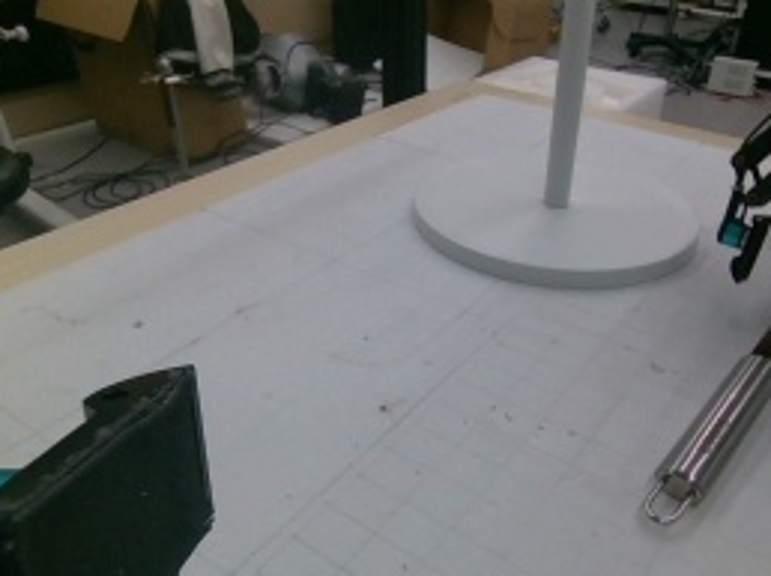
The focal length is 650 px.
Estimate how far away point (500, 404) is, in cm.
31.8
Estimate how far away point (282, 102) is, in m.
2.47
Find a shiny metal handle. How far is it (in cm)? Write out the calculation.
Location: (685, 473)
Endpoints: (691, 423), (729, 452)
Size in the image = √((729 - 691)² + (452 - 423)²) = 48 px
Physical size ≈ 2.1 cm
Depth = focal length × physical size / size in the image = 650 × 2.1 / 48 = 28.4 cm
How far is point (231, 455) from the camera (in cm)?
28.4
